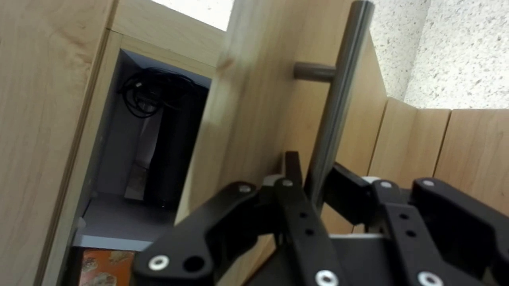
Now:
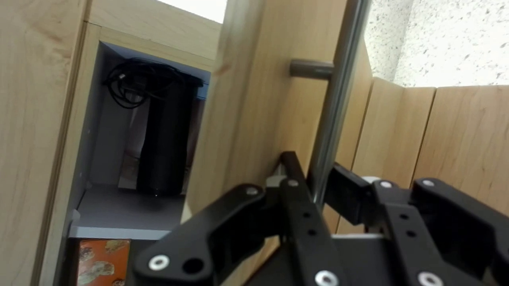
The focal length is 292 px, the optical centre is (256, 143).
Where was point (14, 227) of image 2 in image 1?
[19, 232]
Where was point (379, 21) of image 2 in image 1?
[390, 44]
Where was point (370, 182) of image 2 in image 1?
on the gripper
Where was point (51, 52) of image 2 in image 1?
[73, 57]
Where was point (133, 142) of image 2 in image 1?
[142, 151]
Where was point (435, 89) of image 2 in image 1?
[450, 111]
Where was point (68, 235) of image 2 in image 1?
[72, 243]
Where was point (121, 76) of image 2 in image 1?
[138, 84]
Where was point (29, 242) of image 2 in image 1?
[33, 249]
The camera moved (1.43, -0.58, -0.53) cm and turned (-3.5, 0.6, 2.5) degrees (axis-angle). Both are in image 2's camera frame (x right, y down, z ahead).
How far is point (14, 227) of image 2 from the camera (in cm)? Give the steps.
Match in image 1: (19, 232)
Lens distortion: small
Without the rotation = (19, 232) rotated by (3.5, -0.6, -2.5) degrees = (22, 224)
Parallax in x = 22 - 14 = 8 px, too small to triangulate
Depth by eye ~ 32.5 cm
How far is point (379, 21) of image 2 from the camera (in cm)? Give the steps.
Match in image 1: (390, 44)
Lens distortion: small
Without the rotation = (390, 44) rotated by (3.5, -0.6, -2.5) degrees = (385, 18)
Parallax in x = 385 - 379 = 6 px, too small to triangulate
Depth by eye ~ 88.3 cm
